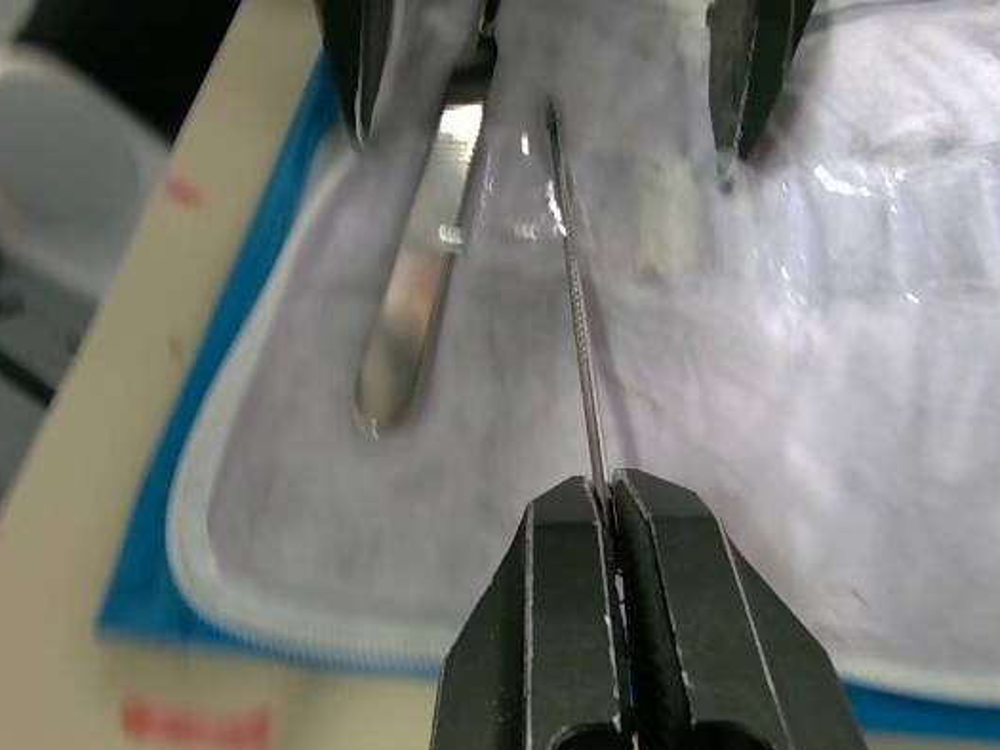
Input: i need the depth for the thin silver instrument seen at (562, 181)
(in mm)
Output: It's roughly 152 millimetres from the lens.
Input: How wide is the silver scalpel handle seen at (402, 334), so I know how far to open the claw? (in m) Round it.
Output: roughly 0.01 metres
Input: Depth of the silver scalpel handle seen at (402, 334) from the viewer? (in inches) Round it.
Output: Looks like 5 inches.
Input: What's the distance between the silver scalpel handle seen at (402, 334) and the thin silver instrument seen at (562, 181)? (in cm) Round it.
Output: I get 5 centimetres.
